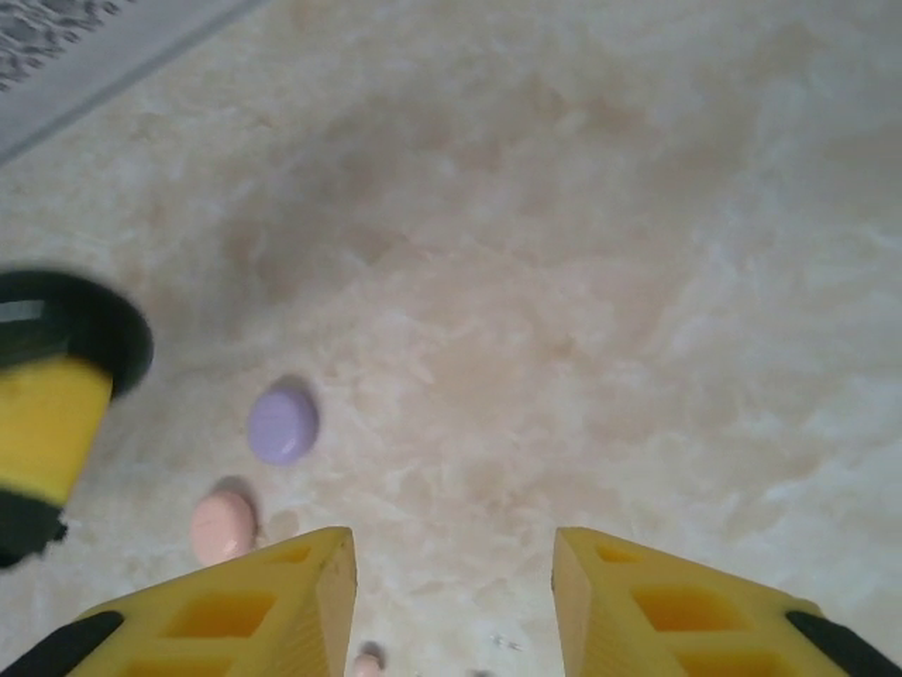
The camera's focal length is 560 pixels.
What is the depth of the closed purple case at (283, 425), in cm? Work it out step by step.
True size ≈ 4.9 cm
Opposite edges: (283, 387), (283, 464)
Apparent size = 464 − 387 = 77 px
Depth = focal length × true size / apparent size = 560 × 4.9 / 77 = 35.6 cm
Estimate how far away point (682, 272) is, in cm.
27.3
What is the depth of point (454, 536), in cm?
30.2
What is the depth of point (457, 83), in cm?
35.6
